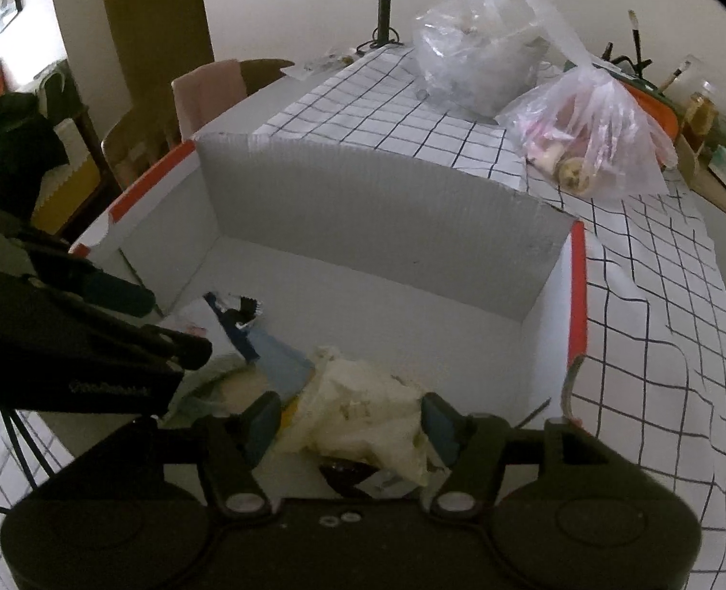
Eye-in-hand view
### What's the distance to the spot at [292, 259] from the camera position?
0.294 meters

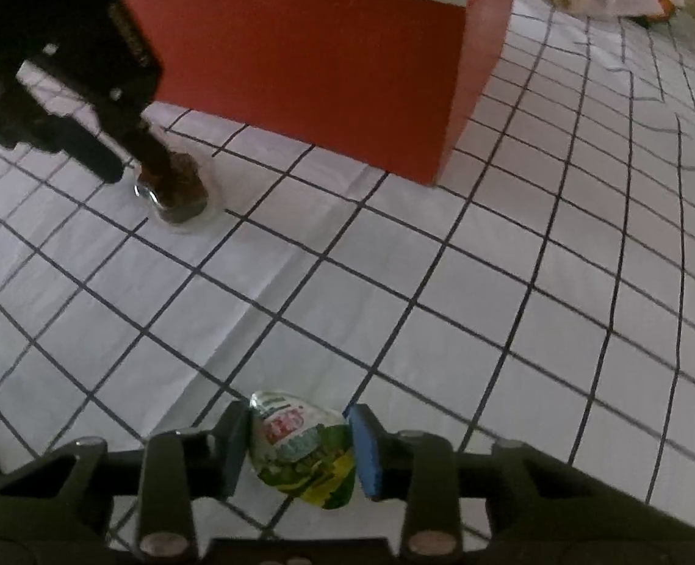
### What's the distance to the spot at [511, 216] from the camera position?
0.235 meters

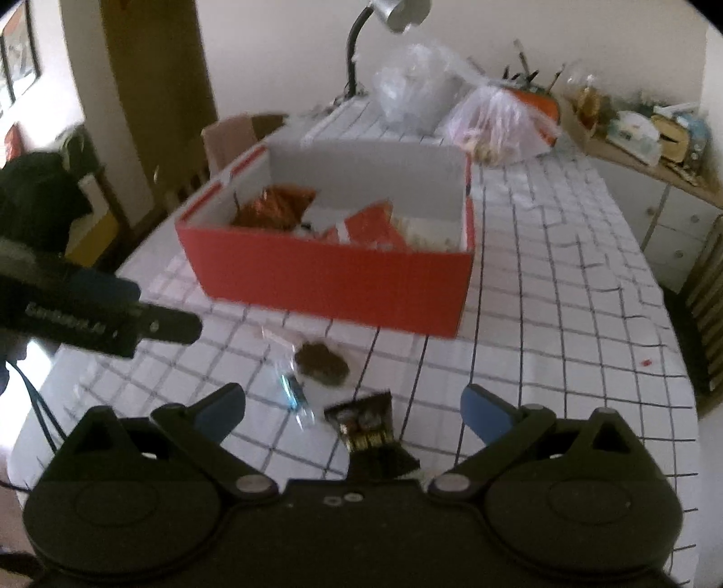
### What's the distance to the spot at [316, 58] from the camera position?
0.898 meters

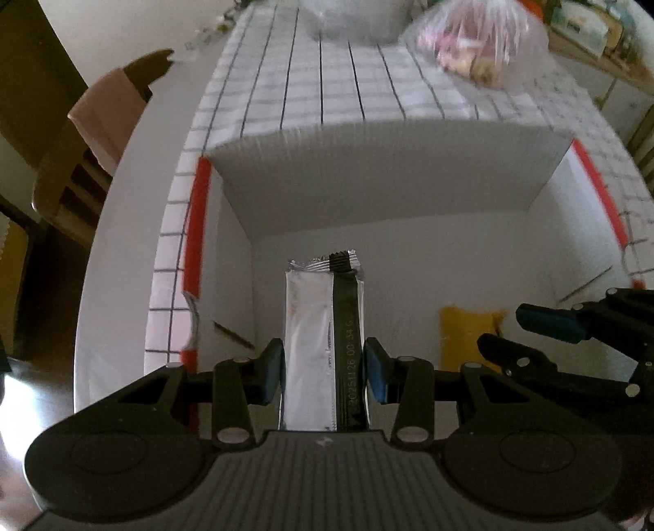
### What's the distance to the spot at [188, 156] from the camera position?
0.313 meters

